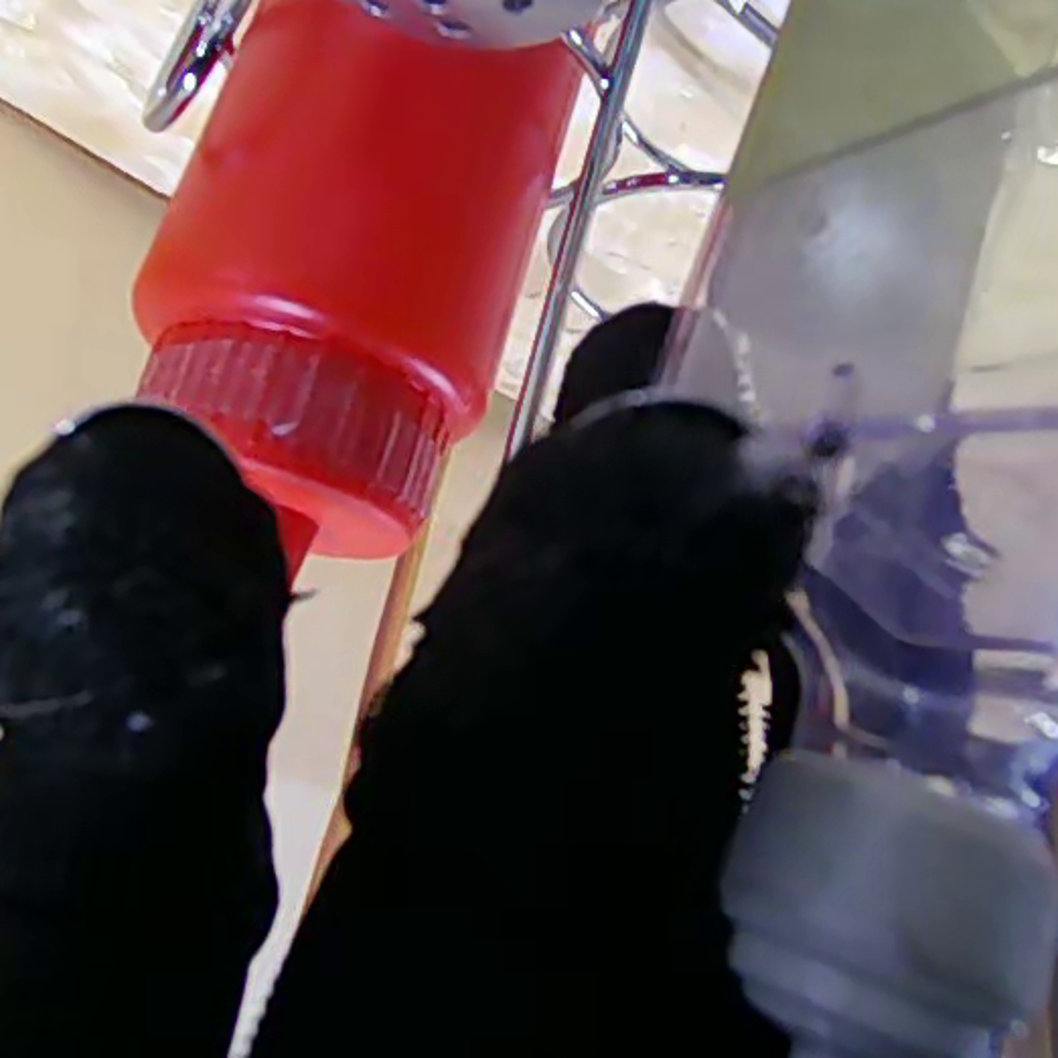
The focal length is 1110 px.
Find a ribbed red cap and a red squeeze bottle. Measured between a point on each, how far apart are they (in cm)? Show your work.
Ribbed red cap: pixel (327, 426), depth ≈ 12.4 cm
Red squeeze bottle: pixel (327, 290), depth ≈ 12.7 cm
Offset across the image ≈ 1.6 cm
Depth offset = 12.7 - 12.4 = 0.3 cm
Straight-line distance = √(offset across the image² + depth offset²) = √(1.6² + 0.3²) = 1.6 cm
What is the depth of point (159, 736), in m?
0.089
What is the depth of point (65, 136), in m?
0.353
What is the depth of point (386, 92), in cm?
13.3
